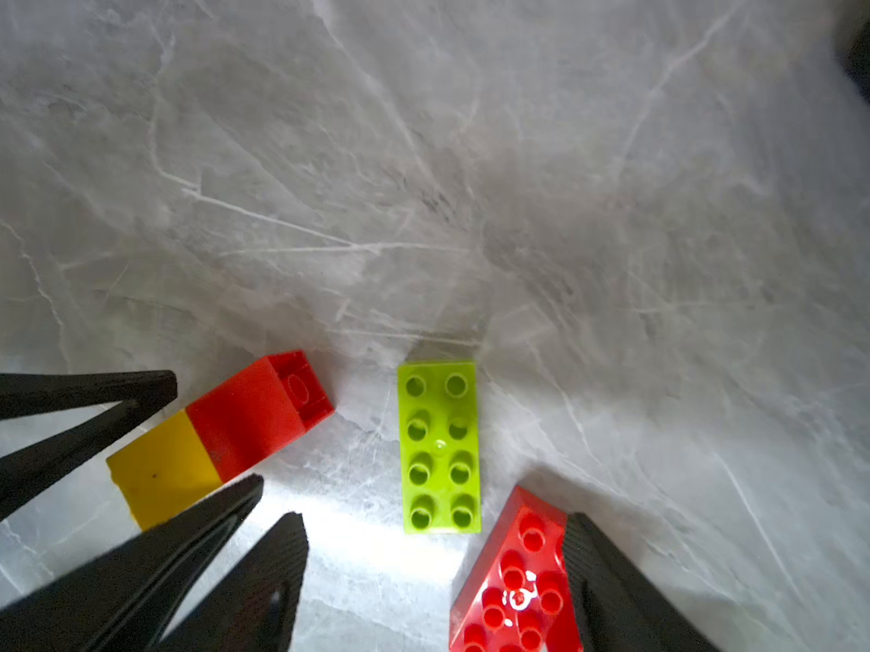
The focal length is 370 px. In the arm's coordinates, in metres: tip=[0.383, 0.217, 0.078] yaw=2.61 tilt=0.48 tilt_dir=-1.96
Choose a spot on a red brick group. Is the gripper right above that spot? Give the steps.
Red brick group: at (512, 582)
Where the gripper would land: (444, 462)
Gap right in the picture ≈ 0.026 m
Gap up in the picture ≈ -0.043 m
Picture right, in the arm's axes = (cos(yaw), sin(yaw)) = (cos(2.61), sin(2.61)) = (-0.862, 0.507)
Picture up, in the arm's axes = (-sin(yaw), cos(yaw)) = (-0.507, -0.862)
Move = gap right × picture right + gap up × picture up = 0.026 × (-0.862, 0.507) + (-0.043) × (-0.507, -0.862) = (-0.001, 0.050) m
Goal = tip + move = (0.383, 0.217) + (-0.001, 0.050) = (0.382, 0.267) m
Length of the move = √((-0.001)² + 0.050²) = 0.050 m
Lined up (within 0.02 m)? 0.050 ≥ 0.02, so no
